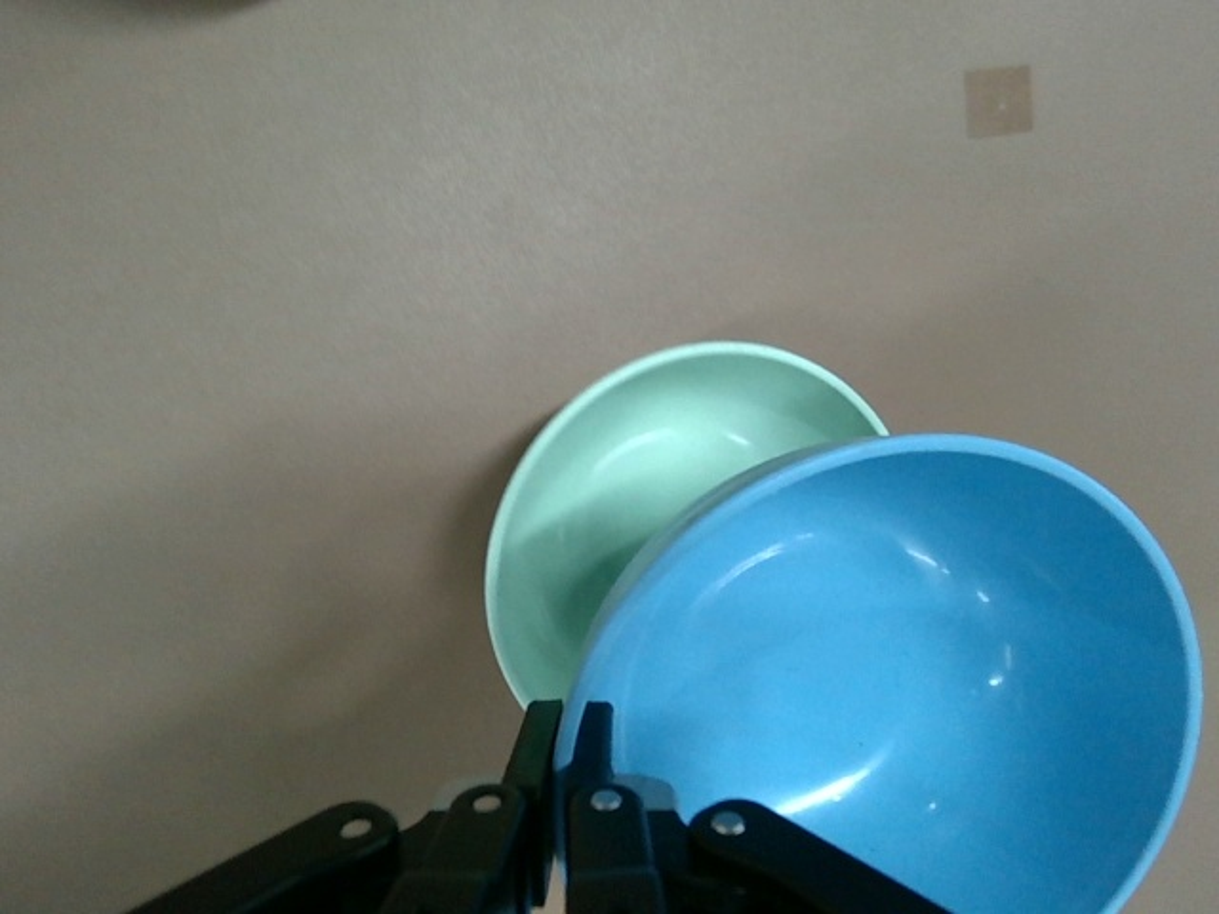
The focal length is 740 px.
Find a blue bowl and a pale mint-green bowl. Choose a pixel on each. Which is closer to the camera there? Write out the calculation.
Blue bowl: pixel (917, 642), depth ≈ 17.1 cm
Pale mint-green bowl: pixel (696, 414), depth ≈ 23.5 cm
Compare the depths: 17.1 < 23.5
Closer to the camera: blue bowl
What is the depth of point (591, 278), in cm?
24.5
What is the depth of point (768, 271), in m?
0.26
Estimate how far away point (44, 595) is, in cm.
21.8
